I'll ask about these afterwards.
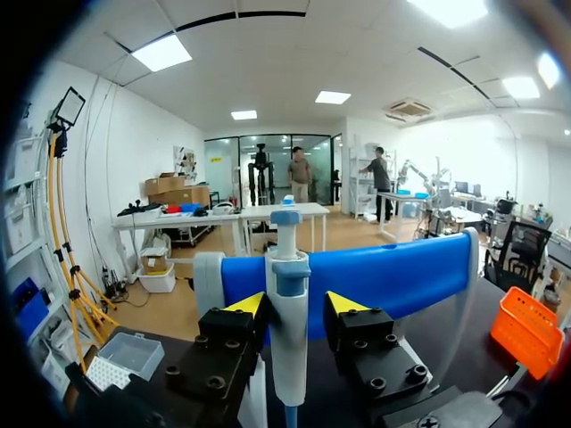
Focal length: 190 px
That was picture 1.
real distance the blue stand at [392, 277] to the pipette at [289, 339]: 9 centimetres
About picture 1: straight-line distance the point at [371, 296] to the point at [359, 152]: 479 centimetres
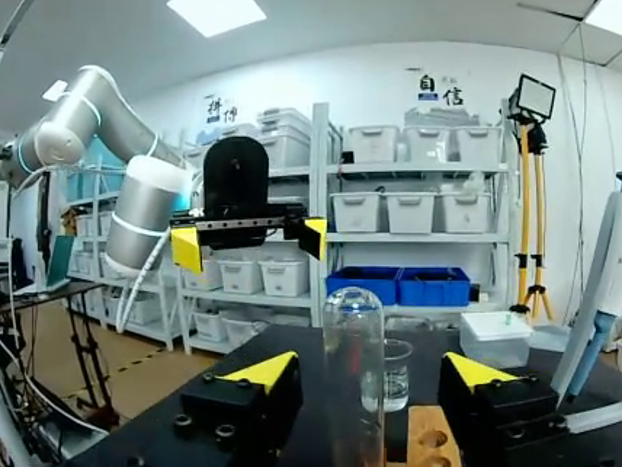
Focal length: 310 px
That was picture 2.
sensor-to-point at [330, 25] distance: 210 centimetres
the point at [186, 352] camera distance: 226 centimetres
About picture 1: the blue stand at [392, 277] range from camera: 13 centimetres
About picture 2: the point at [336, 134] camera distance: 218 centimetres
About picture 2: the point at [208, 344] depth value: 221 centimetres
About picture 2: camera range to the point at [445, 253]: 213 centimetres
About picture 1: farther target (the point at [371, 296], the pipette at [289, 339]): The point at [371, 296]
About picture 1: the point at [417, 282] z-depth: 14 centimetres
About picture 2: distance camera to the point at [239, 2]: 173 centimetres
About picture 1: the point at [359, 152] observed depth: 429 centimetres
